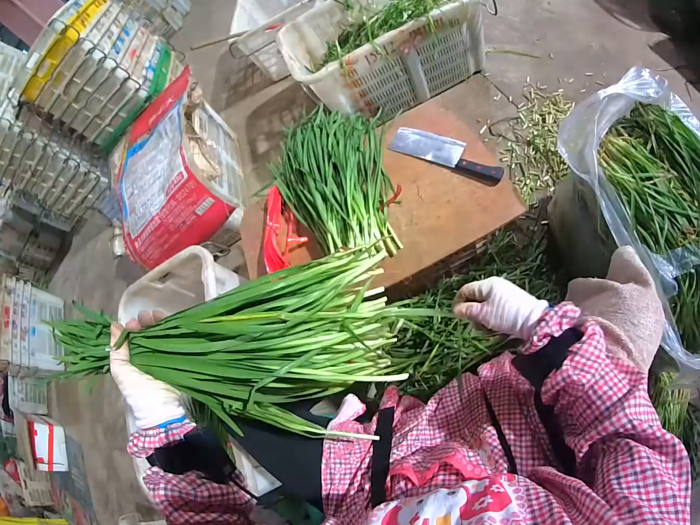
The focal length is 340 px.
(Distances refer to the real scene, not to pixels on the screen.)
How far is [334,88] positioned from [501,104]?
578 millimetres

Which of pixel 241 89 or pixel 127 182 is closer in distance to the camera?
pixel 127 182

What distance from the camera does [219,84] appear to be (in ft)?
5.966

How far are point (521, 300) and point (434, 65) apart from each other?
2.967 feet

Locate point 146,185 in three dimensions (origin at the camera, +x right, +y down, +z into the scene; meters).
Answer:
(-0.687, -0.247, 0.955)

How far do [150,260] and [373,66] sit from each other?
992 millimetres

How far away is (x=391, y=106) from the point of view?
1.057 m

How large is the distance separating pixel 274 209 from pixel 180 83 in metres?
0.928

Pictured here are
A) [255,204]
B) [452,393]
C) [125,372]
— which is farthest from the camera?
[255,204]

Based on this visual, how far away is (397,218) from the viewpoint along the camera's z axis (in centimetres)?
67.1

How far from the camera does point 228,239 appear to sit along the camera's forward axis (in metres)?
1.193

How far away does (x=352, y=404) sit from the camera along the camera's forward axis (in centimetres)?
60.6

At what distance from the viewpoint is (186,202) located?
90.4 cm

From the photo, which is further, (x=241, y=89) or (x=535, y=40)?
(x=241, y=89)

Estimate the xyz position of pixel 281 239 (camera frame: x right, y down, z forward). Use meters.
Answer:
(-0.162, -0.053, 0.779)

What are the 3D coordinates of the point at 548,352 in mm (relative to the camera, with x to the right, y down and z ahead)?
(239, 114, 345)

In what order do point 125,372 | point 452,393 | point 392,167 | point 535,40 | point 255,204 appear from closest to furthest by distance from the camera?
point 125,372 → point 452,393 → point 392,167 → point 255,204 → point 535,40

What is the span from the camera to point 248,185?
1.312m

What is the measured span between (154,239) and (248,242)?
0.394m

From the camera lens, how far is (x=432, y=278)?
82.8 cm

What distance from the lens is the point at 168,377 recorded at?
13.07 inches

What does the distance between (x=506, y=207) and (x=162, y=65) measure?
1804mm
